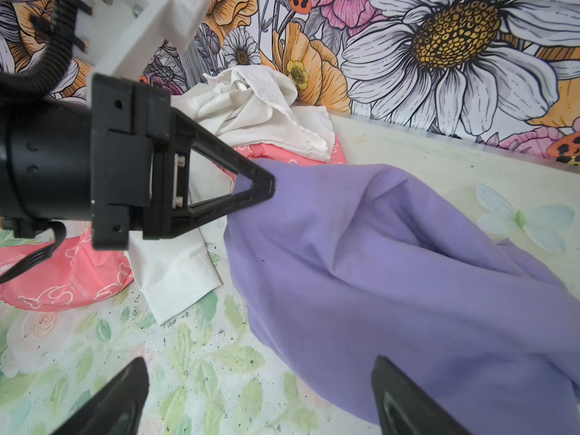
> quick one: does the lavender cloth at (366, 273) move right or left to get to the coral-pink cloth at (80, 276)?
left
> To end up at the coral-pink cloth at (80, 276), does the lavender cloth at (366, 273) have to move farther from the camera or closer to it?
farther
